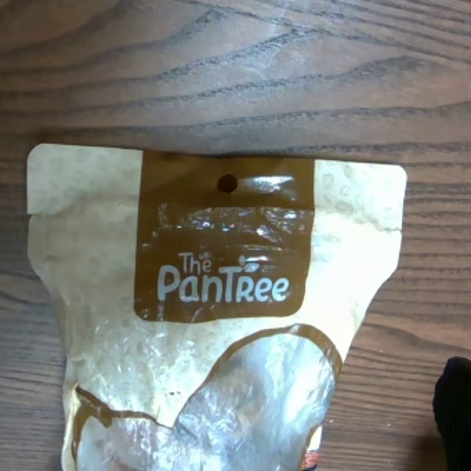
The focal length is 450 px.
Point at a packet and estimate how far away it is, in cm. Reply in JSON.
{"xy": [214, 261], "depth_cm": 17.3}
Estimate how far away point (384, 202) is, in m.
0.189
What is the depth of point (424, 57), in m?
0.184
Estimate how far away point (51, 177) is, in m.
0.173
